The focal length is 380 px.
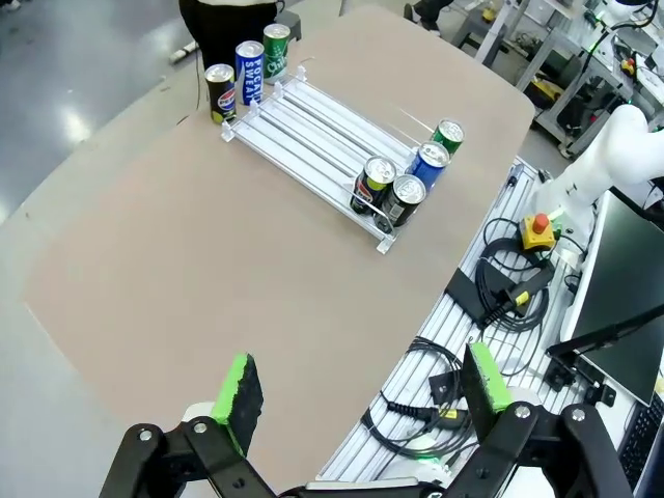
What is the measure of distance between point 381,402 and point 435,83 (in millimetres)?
752

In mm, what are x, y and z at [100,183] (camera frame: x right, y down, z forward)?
(-1110, -338, 1546)

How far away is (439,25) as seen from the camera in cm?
249.3

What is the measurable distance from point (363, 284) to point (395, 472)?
362 mm

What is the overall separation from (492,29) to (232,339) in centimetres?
222.1

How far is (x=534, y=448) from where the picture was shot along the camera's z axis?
0.286 ft

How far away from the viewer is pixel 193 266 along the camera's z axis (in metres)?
0.580

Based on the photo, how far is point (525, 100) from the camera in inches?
35.82

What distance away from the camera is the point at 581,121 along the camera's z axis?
2025 millimetres

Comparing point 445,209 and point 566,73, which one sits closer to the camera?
point 445,209

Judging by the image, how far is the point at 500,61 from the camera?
8.103 ft

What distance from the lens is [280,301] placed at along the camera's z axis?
0.584m

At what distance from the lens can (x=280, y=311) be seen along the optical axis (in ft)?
1.897

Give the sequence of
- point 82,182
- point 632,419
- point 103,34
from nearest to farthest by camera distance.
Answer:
point 632,419 → point 82,182 → point 103,34

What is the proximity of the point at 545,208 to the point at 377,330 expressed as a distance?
0.628m

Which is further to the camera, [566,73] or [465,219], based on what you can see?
[566,73]

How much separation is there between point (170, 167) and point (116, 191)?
112mm

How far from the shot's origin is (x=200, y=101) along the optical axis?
5.978 feet

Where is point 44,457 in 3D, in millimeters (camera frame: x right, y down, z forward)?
(-1160, 822, 1022)

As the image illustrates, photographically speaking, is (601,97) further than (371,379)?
Yes

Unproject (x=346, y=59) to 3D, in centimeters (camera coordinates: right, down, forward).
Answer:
(3.6, -47.1, 83.1)

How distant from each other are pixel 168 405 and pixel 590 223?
3.465 ft

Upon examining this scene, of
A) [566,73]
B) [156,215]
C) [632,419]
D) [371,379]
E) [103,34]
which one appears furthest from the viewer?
[566,73]
